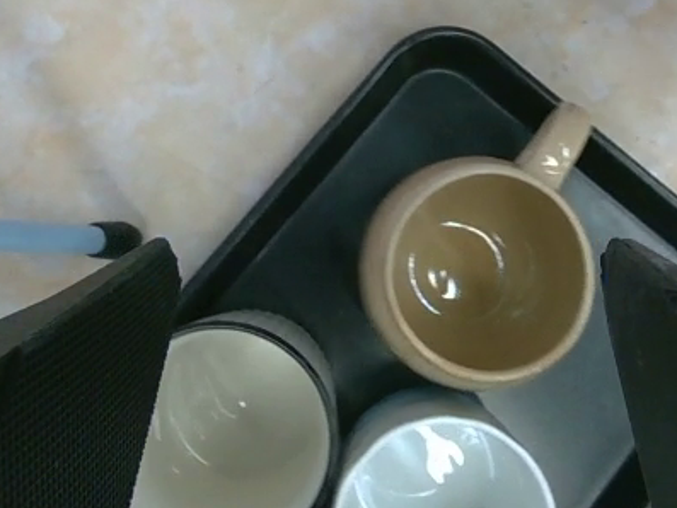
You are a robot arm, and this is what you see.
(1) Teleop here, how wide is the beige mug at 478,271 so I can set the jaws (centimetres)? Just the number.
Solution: 9.2
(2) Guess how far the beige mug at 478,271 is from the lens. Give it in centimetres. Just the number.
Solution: 33.7
